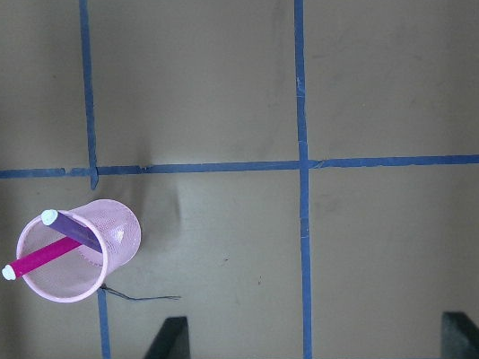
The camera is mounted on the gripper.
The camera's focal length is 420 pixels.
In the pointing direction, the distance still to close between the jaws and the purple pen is 22.1 cm.
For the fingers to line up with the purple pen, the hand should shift 21.8 cm to the left.
